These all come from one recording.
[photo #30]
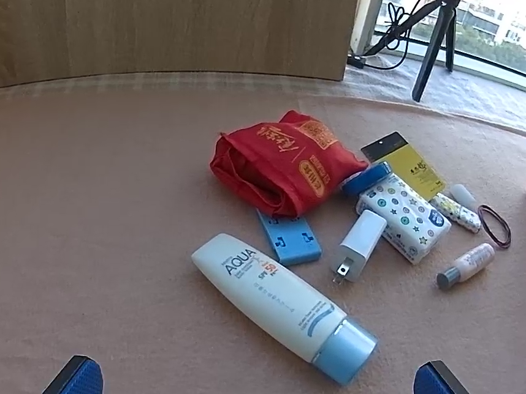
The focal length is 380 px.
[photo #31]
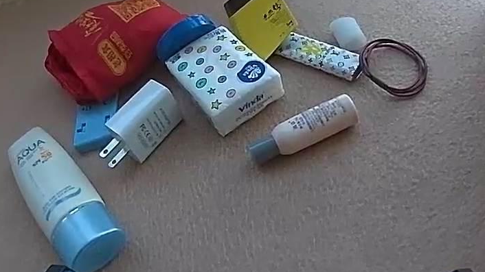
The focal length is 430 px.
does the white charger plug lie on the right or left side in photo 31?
Left
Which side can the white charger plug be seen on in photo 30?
Right
